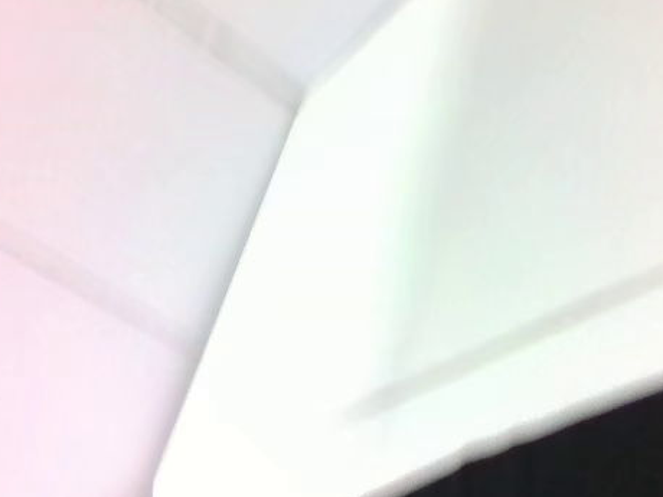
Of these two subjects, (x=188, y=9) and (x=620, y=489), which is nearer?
(x=620, y=489)

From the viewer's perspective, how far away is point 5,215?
0.968 metres

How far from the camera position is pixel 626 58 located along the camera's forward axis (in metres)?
0.571

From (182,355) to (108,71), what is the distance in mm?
367

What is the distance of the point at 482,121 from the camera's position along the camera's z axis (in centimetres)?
71.7

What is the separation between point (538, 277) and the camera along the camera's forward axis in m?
0.524

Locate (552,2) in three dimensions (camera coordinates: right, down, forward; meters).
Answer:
(0.183, -0.204, 0.721)

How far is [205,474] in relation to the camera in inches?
32.59

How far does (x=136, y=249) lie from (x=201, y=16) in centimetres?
34.6

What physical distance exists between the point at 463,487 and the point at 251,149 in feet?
2.612

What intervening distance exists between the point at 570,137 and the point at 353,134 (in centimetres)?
44.3

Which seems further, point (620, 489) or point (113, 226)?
point (113, 226)

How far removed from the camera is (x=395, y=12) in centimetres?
111.0

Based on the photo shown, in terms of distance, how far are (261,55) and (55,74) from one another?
11.10 inches

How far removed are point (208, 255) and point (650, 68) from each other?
67.5cm

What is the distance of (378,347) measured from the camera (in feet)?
2.162

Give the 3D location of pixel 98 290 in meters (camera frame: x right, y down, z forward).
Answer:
(-0.261, 0.047, 1.002)

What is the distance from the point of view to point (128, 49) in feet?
3.735

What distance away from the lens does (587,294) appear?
1.556ft

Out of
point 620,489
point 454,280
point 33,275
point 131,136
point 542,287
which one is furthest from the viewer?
point 131,136

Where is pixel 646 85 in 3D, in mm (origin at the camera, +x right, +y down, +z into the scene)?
(194, -101, 534)

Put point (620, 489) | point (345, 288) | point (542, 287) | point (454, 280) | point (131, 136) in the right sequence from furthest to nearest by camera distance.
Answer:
point (131, 136) → point (345, 288) → point (454, 280) → point (542, 287) → point (620, 489)

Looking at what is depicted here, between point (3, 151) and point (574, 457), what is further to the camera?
point (3, 151)
